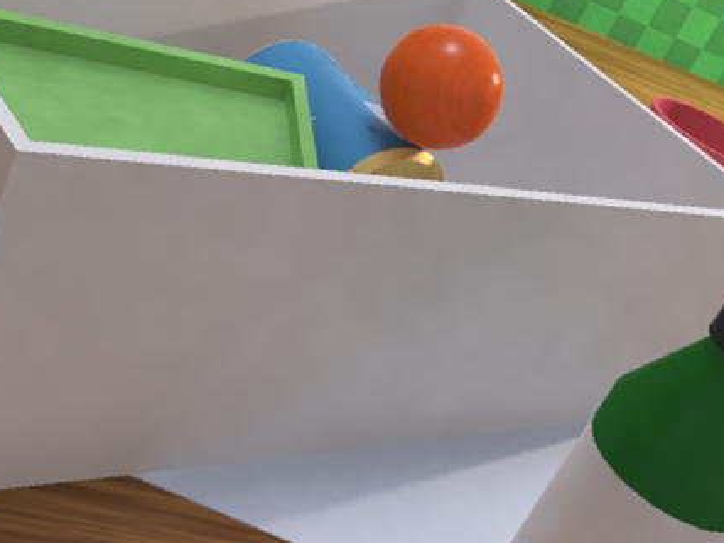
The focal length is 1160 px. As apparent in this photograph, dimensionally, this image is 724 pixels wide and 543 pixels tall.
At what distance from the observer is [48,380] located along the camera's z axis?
34.3cm

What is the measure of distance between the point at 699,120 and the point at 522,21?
5.57 inches

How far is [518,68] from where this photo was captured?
26.11 inches

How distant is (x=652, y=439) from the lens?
33.7 cm

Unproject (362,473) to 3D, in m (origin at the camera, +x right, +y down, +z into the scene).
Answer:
(0.000, 0.077, 0.444)

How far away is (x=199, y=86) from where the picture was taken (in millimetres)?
533

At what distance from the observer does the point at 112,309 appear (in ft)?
1.11

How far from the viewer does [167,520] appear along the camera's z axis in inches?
14.99

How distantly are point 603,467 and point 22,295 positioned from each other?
0.18 meters

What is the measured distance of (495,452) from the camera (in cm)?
49.5

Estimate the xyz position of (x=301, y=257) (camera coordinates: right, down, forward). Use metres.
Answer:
(-0.019, -0.005, 0.369)

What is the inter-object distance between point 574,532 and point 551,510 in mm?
14

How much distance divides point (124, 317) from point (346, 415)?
12.1cm

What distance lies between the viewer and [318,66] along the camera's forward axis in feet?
1.89

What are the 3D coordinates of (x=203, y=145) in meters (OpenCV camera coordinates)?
(-0.068, -0.054, 0.503)

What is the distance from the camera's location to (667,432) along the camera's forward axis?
335 mm
